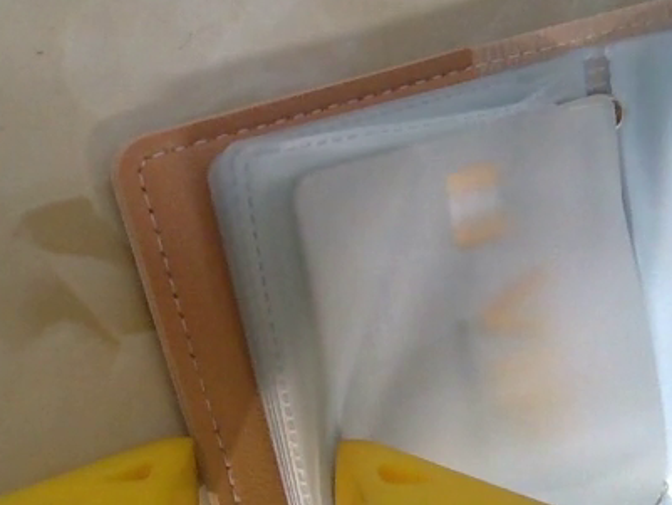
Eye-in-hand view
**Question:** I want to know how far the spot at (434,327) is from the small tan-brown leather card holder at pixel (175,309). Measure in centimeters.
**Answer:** 3.9 cm

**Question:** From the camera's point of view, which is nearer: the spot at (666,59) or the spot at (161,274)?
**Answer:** The spot at (161,274)

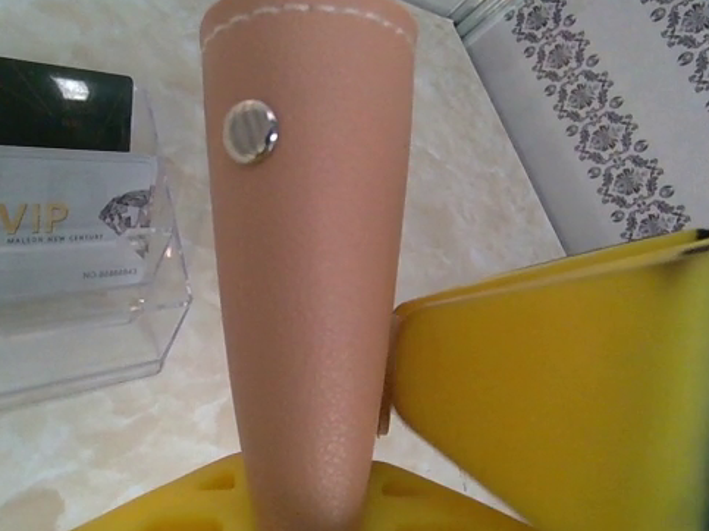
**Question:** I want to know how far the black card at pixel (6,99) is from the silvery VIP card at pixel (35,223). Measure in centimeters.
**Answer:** 4.8 cm

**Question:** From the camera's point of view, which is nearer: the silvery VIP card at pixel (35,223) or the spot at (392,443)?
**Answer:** The silvery VIP card at pixel (35,223)

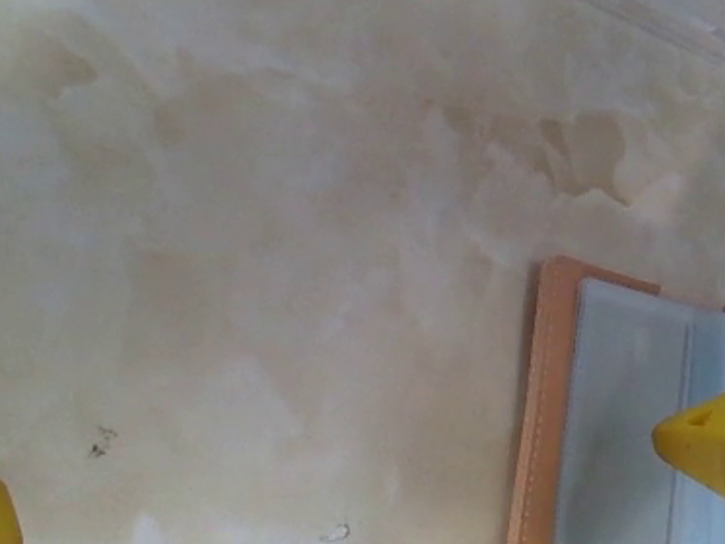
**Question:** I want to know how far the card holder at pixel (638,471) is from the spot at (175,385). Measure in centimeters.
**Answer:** 14.2 cm

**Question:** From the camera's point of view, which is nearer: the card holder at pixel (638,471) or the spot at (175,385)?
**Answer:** The spot at (175,385)

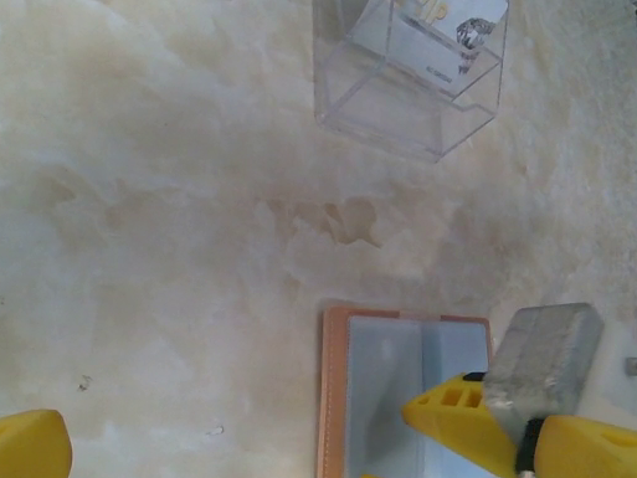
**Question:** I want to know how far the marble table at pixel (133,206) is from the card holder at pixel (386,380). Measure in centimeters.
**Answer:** 15.2 cm

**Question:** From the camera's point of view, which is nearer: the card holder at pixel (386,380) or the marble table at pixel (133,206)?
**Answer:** The marble table

